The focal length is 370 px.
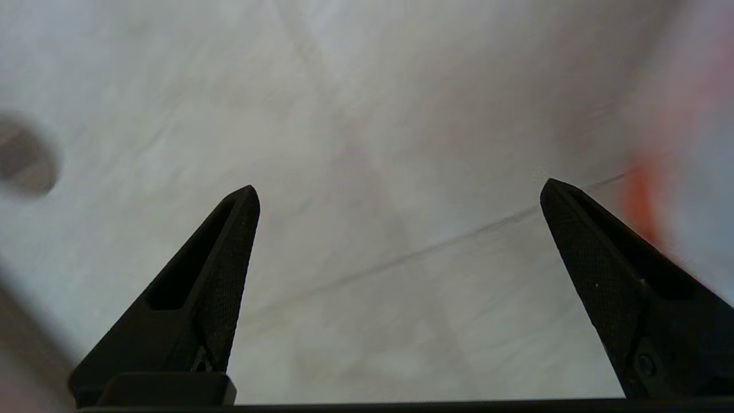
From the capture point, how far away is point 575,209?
10.5 cm

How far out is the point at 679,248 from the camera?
242mm

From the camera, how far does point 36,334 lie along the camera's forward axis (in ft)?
1.00

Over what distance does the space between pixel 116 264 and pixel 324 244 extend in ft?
0.55

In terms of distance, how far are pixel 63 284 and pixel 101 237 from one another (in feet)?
0.20

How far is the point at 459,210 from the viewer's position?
25.1 centimetres

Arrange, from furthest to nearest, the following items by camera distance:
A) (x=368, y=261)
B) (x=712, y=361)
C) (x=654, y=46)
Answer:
(x=368, y=261), (x=654, y=46), (x=712, y=361)

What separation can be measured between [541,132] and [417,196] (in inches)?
3.35

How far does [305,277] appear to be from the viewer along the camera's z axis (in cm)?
27.9

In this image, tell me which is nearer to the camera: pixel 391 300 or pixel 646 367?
pixel 646 367

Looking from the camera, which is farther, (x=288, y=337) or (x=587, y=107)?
(x=288, y=337)

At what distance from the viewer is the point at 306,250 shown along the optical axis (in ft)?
0.89

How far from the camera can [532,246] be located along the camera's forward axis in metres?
0.25

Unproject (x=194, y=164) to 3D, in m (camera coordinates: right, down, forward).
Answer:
(-0.117, -0.032, 0.256)

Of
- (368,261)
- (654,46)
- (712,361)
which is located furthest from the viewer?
(368,261)

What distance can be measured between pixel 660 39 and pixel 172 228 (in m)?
0.33

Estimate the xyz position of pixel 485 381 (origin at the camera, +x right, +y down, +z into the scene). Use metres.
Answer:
(0.101, 0.140, 0.308)

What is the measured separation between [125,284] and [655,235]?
390 millimetres

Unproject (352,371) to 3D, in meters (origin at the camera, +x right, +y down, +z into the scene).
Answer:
(-0.010, 0.135, 0.313)

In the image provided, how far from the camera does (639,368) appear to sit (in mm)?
82

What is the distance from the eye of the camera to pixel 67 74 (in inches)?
9.58

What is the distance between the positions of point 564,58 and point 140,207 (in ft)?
0.96

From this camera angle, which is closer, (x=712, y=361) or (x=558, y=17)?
(x=712, y=361)
